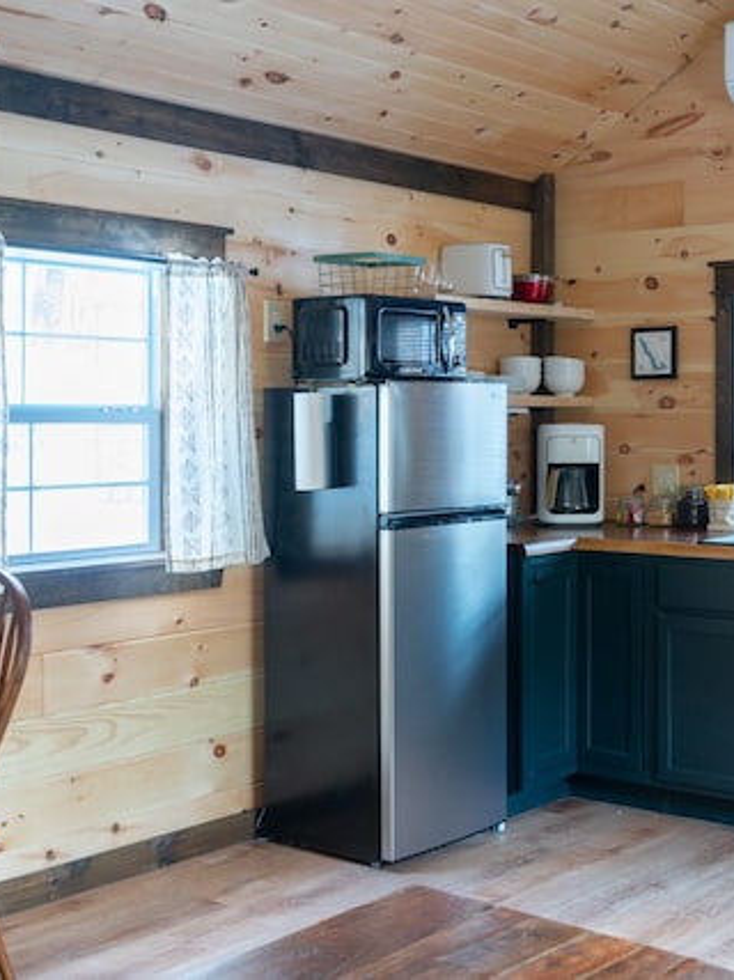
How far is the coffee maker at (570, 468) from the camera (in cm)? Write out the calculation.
Endpoints: (570, 423), (570, 525)
Physical span ~ 36.5 cm
Span in pixels = 525 - 423 = 102 px
Focal length ~ 1440 px
Distance from the camera = focal length * physical span / span in pixels = 1440 * 36.5 / 102 = 515.3 cm
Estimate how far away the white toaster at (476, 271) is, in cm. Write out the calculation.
Endpoints: (439, 271), (512, 271)
Physical span ~ 25.4 cm
Span in pixels = 512 - 439 = 73 px
Distance from the camera = focal length * physical span / span in pixels = 1440 * 25.4 / 73 = 501.0 cm
